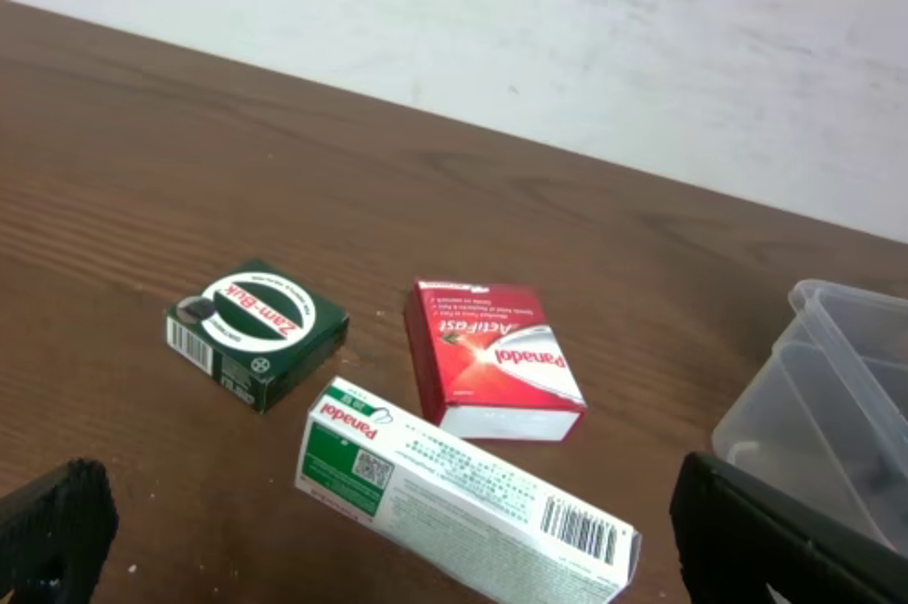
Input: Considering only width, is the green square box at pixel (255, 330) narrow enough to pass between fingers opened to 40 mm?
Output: no
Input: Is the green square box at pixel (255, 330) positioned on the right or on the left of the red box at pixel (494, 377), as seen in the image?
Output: left
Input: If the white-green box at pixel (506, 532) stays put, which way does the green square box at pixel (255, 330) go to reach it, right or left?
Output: right
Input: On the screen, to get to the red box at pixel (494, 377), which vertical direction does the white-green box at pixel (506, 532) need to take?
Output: up
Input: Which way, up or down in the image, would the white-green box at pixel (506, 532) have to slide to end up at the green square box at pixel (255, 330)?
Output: up
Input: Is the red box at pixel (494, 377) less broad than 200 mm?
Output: yes
